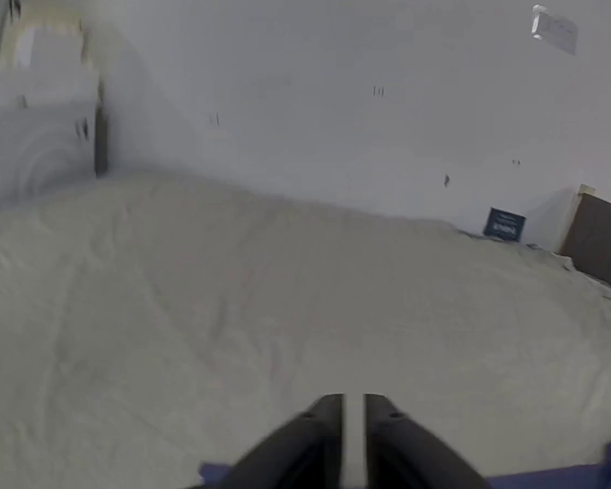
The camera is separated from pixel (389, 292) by 0.58 metres.
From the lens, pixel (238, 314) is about 0.46 metres away.
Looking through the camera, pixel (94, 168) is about 1.25 metres away.
